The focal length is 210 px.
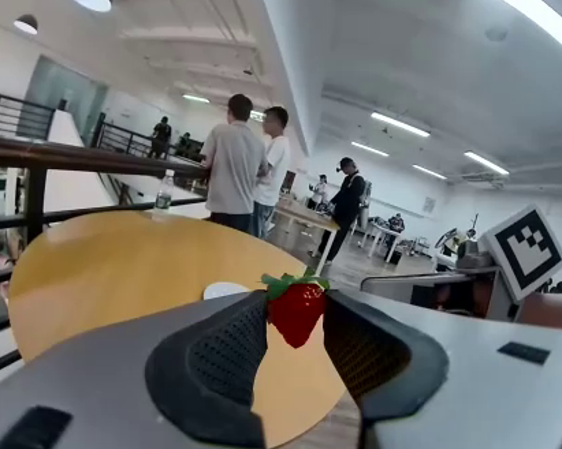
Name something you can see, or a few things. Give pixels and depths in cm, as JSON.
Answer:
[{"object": "small strawberry", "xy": [297, 310], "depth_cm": 10.4}]

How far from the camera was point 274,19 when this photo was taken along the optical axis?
3.437 ft

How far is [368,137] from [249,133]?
559.8cm

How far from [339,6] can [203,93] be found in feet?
16.214

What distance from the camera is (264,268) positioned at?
80.8 centimetres

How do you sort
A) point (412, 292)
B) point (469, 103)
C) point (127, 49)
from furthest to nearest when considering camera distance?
point (127, 49) > point (469, 103) > point (412, 292)

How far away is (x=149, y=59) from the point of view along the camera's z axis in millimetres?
4466

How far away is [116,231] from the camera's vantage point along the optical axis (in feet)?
2.037

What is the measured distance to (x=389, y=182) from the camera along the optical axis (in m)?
5.867

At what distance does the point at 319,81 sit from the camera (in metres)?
3.361

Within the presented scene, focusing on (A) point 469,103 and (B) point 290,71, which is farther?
(A) point 469,103

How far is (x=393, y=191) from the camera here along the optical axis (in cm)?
587.1

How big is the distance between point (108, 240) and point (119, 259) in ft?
0.358

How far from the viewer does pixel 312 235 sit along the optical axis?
4844 millimetres

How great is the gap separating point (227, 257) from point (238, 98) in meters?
1.124

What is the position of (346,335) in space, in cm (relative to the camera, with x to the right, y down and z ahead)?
(2.7, 4.9, 8.3)

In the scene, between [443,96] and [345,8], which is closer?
[345,8]

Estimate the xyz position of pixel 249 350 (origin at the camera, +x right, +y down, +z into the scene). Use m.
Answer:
(-0.014, 0.055, 0.085)
